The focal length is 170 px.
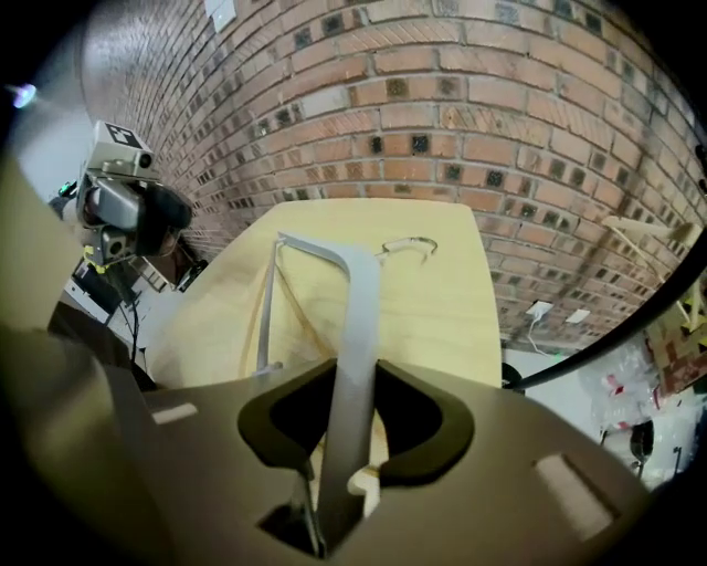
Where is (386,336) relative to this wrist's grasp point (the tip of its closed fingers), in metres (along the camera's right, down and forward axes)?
(0.040, 0.010, 0.074)

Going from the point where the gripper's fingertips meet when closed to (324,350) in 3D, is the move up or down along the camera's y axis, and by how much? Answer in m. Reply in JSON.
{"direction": "down", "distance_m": 0.026}

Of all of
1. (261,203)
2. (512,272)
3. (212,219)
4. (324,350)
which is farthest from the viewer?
(212,219)

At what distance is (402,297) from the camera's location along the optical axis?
0.211 meters

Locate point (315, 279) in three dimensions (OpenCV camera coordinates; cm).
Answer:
(-6.5, -0.1, 25.6)

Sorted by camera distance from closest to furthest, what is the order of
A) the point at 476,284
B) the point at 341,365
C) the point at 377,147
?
the point at 341,365 → the point at 476,284 → the point at 377,147

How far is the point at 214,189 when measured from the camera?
0.613 meters

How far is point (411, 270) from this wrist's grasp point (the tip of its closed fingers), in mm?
173

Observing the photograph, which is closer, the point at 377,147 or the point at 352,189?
the point at 377,147

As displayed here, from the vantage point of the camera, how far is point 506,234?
35.1 centimetres

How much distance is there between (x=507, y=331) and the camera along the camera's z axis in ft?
2.079

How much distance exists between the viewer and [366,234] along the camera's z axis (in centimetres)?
31.5

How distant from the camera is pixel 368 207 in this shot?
1.292 feet

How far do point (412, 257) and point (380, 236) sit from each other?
81 mm

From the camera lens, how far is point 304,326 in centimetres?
20.3

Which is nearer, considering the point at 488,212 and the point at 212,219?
the point at 488,212

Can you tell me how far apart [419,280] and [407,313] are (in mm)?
56

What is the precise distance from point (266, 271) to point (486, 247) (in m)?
0.558

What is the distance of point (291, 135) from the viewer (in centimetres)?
35.4

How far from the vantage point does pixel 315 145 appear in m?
0.362

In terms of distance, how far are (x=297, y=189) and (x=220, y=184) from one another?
1.514 ft

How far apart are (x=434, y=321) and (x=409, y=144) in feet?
1.191

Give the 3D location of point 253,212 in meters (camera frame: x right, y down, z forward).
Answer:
(-0.463, -0.302, 0.652)

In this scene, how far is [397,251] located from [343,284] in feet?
0.351

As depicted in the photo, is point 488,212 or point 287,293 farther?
point 488,212

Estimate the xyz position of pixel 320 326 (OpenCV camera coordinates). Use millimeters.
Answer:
(-44, 57, 200)

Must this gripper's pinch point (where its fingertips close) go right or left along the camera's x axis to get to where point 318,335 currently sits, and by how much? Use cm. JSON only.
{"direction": "left", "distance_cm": 3.9}
